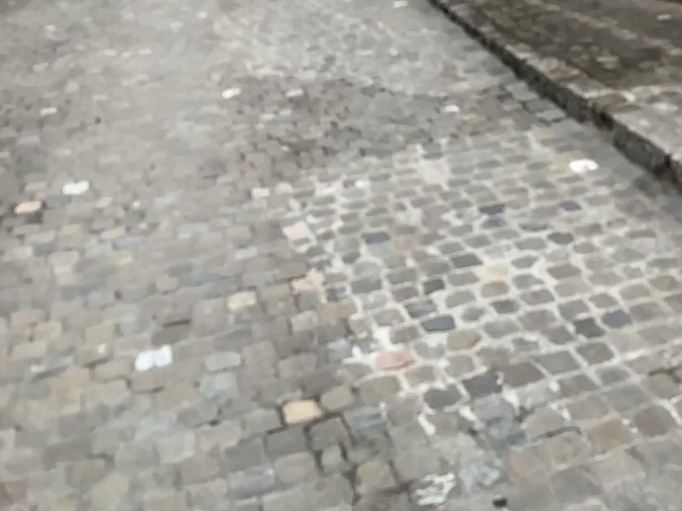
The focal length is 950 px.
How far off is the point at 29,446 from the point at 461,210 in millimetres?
1579

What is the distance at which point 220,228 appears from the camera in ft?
11.1

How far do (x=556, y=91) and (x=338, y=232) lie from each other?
5.07 ft

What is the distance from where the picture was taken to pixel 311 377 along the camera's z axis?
2.49 m

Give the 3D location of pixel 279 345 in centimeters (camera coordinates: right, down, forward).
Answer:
(-17, 25, 265)

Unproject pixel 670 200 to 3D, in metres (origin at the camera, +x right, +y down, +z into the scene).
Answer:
(1.11, -0.18, 3.13)

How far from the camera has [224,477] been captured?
2.19 metres

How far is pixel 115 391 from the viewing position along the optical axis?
2.56 metres

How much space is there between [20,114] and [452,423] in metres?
3.52

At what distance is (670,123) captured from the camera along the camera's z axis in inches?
133

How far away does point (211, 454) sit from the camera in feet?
7.45

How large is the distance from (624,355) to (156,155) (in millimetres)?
2437

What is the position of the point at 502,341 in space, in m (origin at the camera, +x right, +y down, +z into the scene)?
(0.43, 0.23, 2.50)

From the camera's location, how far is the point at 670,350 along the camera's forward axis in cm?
236

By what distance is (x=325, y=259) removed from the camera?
10.1 feet

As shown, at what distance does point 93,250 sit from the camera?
3359 mm
